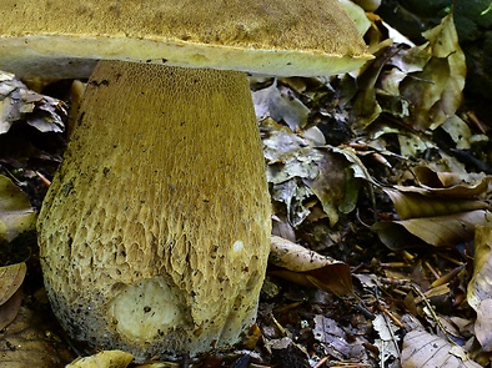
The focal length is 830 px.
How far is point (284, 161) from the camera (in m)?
0.440
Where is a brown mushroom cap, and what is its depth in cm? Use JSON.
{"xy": [169, 5], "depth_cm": 26.4}
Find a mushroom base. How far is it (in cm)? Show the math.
Position in the image: (159, 213)
Edges: (141, 356), (174, 69)
Apparent span = √((174 − 141)² + (356 − 69)²) = 289 px
True span ≈ 11.2 cm
Distance from the camera = focal length × true span ÷ apparent span = 830 × 11.2 ÷ 289 = 32.2 cm
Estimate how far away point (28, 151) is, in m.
0.405
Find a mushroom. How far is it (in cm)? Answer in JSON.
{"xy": [162, 121], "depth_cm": 31.5}
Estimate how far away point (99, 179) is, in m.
0.317
